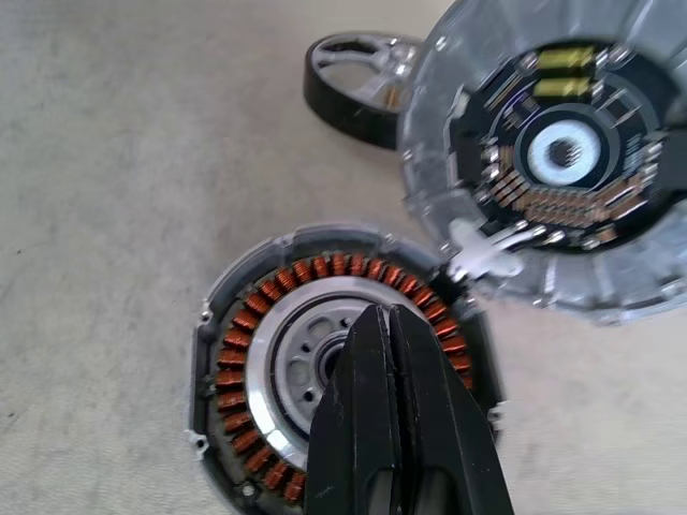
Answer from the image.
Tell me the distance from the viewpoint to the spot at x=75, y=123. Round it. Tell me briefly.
0.15 metres from the camera.
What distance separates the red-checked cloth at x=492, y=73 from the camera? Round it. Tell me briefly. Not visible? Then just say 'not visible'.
not visible
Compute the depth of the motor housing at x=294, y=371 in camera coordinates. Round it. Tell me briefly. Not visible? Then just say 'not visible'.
That's 0.10 metres.
